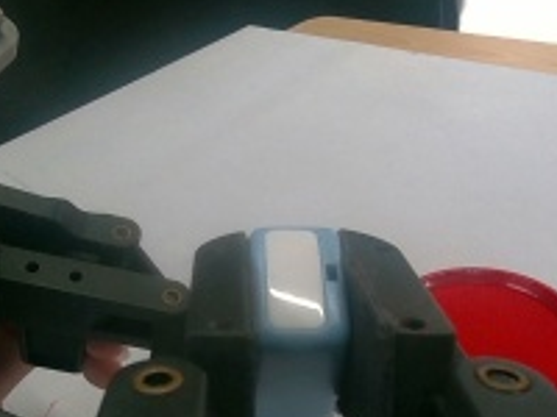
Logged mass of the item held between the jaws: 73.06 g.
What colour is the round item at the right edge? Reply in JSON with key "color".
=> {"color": "red"}
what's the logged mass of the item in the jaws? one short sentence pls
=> The item in the jaws has a logged mass of 73.06 g.
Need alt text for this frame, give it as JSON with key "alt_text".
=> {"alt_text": "Dark gripper jaws holding a light blue and white object over a white surface, with a round red item at the right."}
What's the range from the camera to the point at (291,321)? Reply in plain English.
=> That's 85 mm.
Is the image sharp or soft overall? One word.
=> Soft
